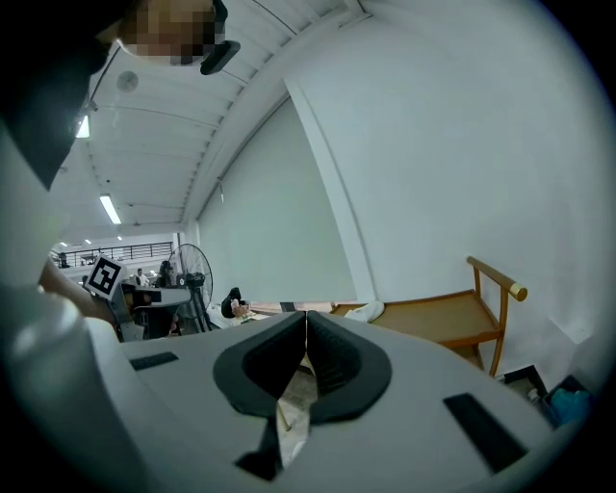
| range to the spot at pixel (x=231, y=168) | 181.5 cm |
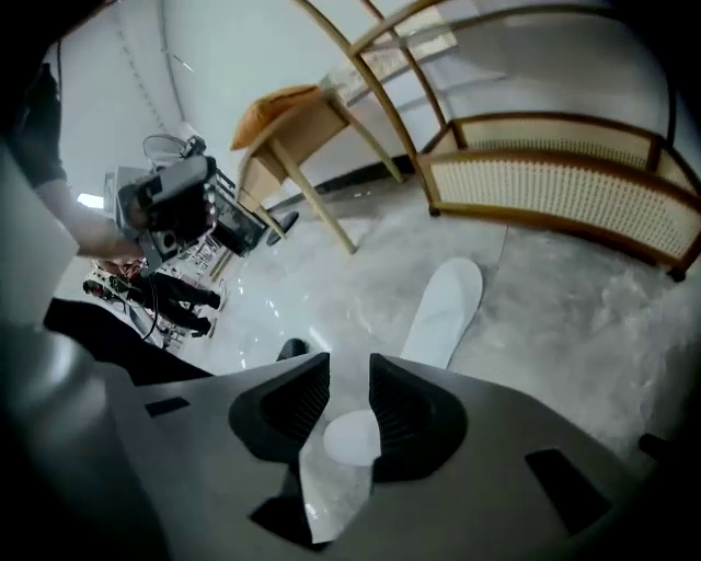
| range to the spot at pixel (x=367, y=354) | 34.3 cm |
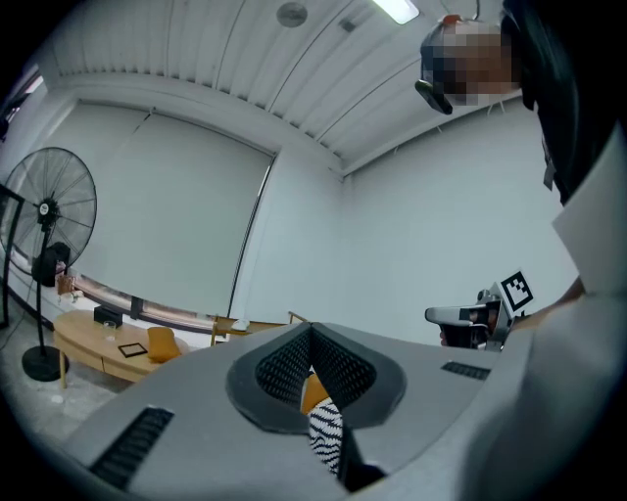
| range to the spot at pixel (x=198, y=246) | 115.2 cm |
